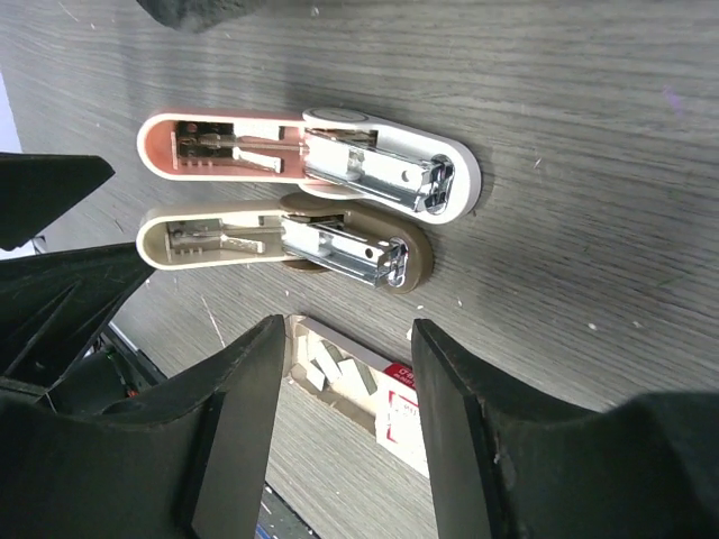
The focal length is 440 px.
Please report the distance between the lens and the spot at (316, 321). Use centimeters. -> Close to 22.2 cm.
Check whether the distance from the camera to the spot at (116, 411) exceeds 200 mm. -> nope
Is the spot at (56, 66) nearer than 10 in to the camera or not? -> nope
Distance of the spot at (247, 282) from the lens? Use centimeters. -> I'd say 25.9 cm.
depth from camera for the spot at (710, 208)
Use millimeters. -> Roughly 103 mm.
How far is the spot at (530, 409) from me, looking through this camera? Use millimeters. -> Looks like 73 mm.
